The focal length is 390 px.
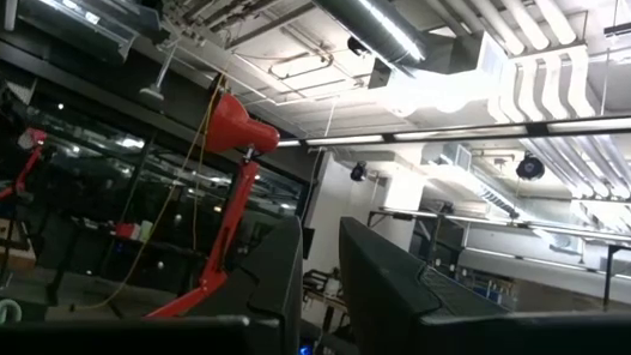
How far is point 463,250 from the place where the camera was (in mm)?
5715

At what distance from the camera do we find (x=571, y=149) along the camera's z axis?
3.479 metres

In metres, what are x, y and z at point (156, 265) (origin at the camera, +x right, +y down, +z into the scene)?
(-1.855, 1.023, 4.437)

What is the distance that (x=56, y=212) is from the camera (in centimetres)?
392.9

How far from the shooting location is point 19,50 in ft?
12.621

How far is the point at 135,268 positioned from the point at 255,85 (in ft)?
8.251

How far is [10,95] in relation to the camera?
0.478 metres

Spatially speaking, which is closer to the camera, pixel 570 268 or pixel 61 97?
pixel 61 97

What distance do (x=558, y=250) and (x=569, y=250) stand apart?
112 millimetres

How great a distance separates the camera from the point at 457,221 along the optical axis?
572.3cm

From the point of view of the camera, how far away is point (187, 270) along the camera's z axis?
15.235ft

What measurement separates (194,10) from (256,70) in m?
0.975

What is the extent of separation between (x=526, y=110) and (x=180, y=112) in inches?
147.51

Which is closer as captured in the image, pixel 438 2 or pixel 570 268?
pixel 438 2

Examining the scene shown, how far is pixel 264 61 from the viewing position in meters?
4.131

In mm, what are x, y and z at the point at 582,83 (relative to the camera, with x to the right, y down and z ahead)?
(1783, -630, 2672)

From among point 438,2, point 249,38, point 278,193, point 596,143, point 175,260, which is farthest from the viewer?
point 278,193

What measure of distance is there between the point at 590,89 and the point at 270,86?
3.054m

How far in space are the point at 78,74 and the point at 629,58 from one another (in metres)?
4.991

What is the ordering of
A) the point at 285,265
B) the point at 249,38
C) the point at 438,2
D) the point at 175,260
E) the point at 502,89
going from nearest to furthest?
the point at 285,265
the point at 438,2
the point at 502,89
the point at 249,38
the point at 175,260

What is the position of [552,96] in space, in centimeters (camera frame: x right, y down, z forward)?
(161.3, -55.3, 271.9)

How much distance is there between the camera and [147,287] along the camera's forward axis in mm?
4379
